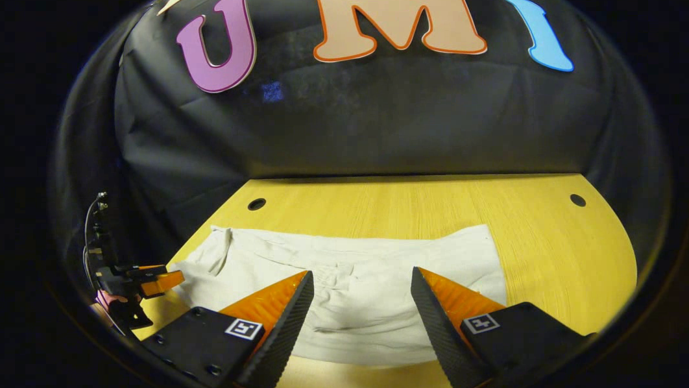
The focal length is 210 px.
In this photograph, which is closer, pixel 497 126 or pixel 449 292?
pixel 449 292

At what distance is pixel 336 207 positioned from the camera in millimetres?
513

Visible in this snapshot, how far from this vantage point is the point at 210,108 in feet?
1.522

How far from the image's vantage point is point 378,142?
484 mm

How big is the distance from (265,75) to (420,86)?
35.4cm

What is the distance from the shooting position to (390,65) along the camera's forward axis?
0.342 m

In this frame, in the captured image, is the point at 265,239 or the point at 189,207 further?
the point at 189,207

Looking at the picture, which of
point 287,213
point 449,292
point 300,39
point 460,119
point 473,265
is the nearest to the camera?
point 449,292

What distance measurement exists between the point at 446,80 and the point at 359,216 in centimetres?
39.4

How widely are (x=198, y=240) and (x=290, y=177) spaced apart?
1.243 ft

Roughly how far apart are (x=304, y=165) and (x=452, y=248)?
45.4 centimetres

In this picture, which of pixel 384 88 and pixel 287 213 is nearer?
pixel 384 88

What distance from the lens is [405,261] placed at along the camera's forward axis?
10.85 inches

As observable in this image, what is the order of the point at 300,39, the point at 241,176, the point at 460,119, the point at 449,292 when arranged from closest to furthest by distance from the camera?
the point at 449,292, the point at 300,39, the point at 460,119, the point at 241,176

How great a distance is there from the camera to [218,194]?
70.8cm

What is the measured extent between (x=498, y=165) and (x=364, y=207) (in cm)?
38.7

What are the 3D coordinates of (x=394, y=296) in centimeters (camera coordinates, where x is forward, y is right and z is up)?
(22.1, 5.8, -14.2)

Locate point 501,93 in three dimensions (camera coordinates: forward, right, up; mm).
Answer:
(311, 348, 255)

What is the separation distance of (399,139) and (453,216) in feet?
0.779

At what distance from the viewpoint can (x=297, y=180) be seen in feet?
2.247

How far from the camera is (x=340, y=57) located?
33.8 centimetres

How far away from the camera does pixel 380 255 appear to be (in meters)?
0.321

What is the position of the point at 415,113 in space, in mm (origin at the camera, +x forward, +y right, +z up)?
(409, 155, 203)
